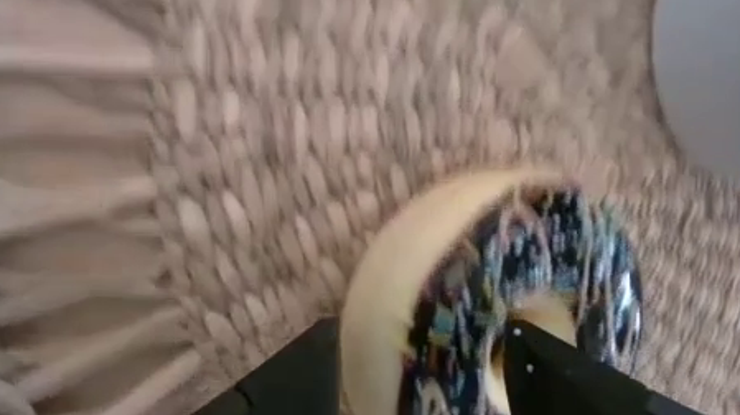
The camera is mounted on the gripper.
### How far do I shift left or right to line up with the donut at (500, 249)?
right by 1.8 centimeters

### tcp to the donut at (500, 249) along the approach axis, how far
1.0 centimeters

